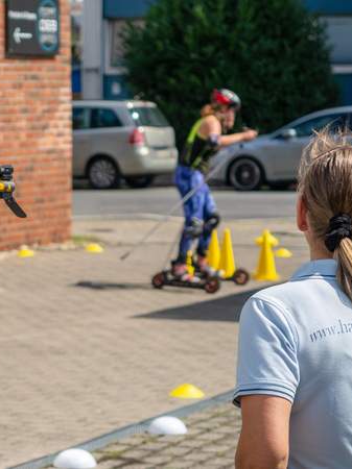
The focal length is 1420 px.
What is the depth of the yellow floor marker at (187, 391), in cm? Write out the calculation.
Edge pixels: (169, 393), (204, 393)
Actual span parallel to the image plane: about 21.3 cm
Span in the image = 204 - 169 = 35 px
Depth = focal length * actual span / span in the image = 1420 * 21.3 / 35 = 864.2 cm
